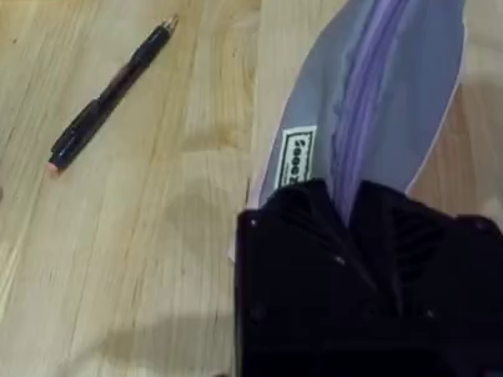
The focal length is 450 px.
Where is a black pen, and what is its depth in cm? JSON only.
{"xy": [75, 137], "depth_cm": 30.5}
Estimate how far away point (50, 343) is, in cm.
25.6
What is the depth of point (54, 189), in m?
0.298
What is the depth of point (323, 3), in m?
0.342
